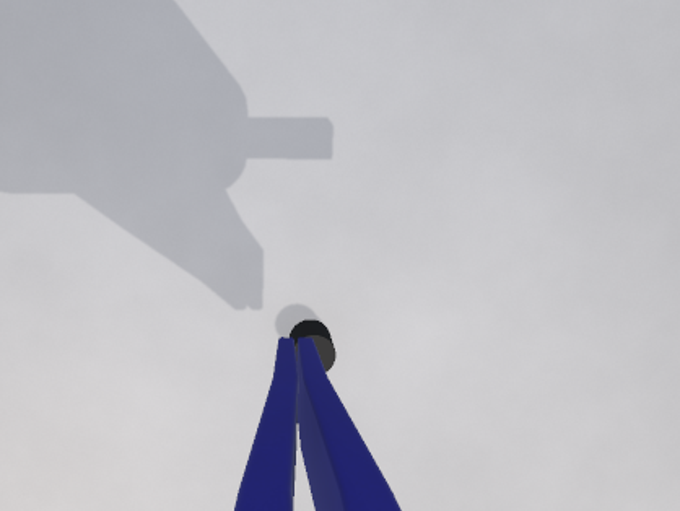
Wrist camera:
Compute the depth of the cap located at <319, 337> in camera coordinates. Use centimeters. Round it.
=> 20 cm
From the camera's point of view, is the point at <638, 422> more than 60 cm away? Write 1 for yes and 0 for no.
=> 0
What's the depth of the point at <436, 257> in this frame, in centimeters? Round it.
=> 21 cm
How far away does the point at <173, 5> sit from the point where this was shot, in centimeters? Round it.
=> 18 cm
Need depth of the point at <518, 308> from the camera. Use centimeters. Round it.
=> 22 cm
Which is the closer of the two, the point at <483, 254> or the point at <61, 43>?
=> The point at <61, 43>
